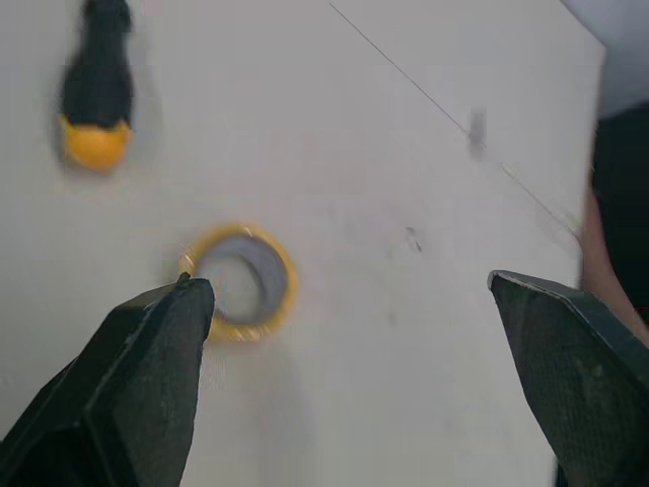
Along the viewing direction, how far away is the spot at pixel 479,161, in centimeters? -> About 29.1cm.
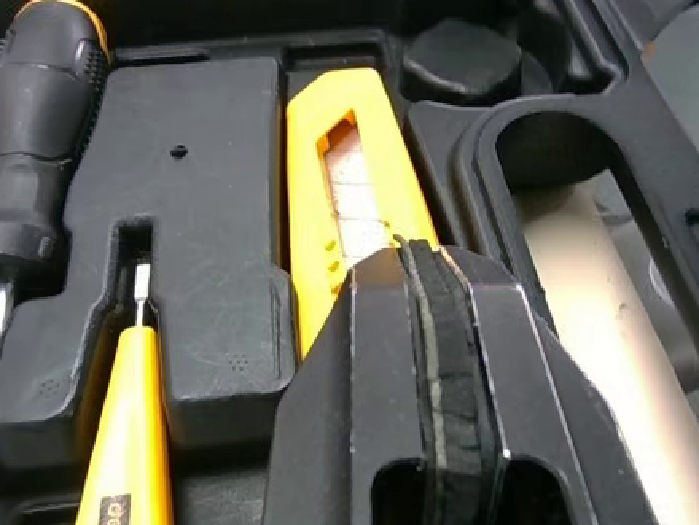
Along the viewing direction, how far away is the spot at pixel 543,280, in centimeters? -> About 11.8cm.
